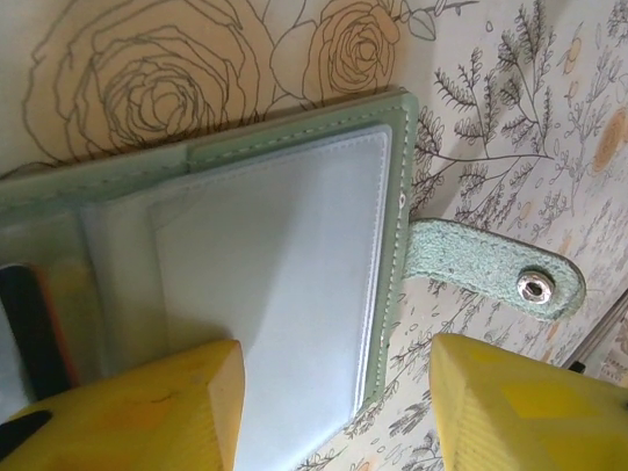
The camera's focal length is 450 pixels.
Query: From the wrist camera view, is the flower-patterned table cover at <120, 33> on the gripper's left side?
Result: Yes.
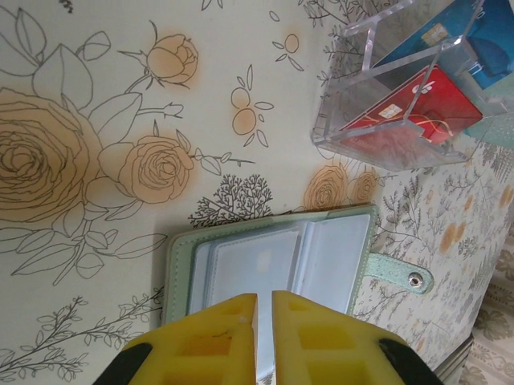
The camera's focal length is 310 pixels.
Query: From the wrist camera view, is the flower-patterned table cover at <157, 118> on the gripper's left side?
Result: Yes.
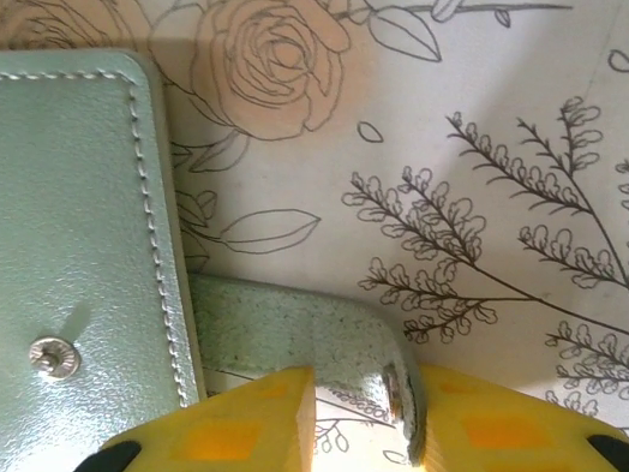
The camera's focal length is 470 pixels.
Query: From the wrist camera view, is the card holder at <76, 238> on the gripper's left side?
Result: Yes.
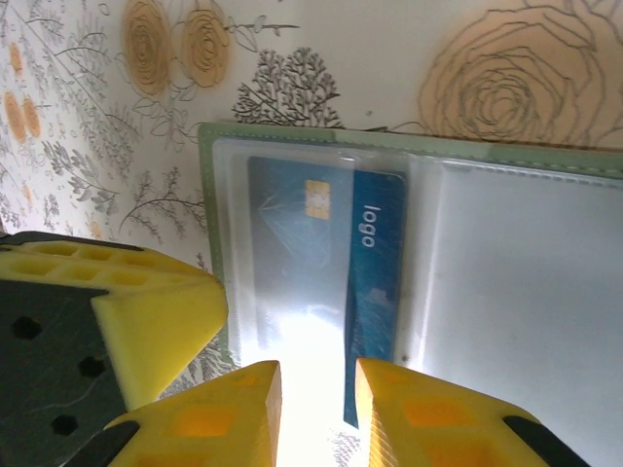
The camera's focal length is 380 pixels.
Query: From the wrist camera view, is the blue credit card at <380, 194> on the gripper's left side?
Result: No.
